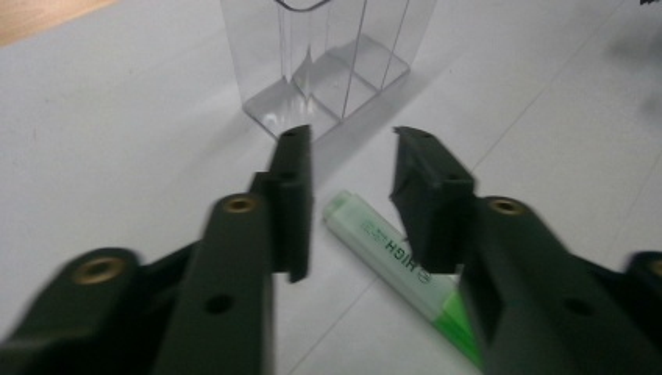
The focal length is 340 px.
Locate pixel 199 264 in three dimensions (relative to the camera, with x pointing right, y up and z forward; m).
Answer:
(-0.024, -0.014, 0.062)

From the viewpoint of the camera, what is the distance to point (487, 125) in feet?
0.813

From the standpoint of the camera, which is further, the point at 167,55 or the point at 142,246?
the point at 167,55

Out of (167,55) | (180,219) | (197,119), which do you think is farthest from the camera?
(167,55)

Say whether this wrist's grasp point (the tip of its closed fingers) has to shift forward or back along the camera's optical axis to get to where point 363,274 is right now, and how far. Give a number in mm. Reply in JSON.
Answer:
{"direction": "forward", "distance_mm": 79}

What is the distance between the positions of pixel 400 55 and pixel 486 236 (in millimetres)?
194

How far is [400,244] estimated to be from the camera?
18.3 centimetres

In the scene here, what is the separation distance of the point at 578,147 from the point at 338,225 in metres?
0.193

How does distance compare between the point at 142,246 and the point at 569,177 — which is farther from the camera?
the point at 569,177

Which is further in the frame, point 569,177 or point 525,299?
point 569,177

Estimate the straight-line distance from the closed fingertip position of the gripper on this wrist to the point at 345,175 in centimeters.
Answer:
10.8

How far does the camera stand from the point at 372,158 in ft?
0.734

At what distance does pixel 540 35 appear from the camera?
30.9 centimetres

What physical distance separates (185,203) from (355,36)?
13.2 centimetres

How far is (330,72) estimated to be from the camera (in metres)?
0.180

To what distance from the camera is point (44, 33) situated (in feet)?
0.835

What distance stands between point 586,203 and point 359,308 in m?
0.169

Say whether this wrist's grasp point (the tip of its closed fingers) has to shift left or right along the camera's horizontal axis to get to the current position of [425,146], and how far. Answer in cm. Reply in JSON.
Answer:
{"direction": "right", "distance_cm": 2.3}

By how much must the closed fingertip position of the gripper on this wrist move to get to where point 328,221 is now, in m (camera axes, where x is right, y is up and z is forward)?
(-0.006, -0.023, 0.083)

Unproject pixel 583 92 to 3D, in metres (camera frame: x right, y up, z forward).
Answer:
(0.207, 0.078, 0.276)

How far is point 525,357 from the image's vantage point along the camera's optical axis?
0.056 m

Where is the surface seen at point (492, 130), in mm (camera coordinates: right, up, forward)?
(117, 42, 246)

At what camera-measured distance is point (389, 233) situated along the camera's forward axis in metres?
0.185

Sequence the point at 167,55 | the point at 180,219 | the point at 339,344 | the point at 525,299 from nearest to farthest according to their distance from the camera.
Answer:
the point at 525,299
the point at 339,344
the point at 180,219
the point at 167,55

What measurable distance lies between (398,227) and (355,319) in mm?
59

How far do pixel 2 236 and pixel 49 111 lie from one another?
88mm

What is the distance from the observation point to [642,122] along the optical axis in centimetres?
26.6
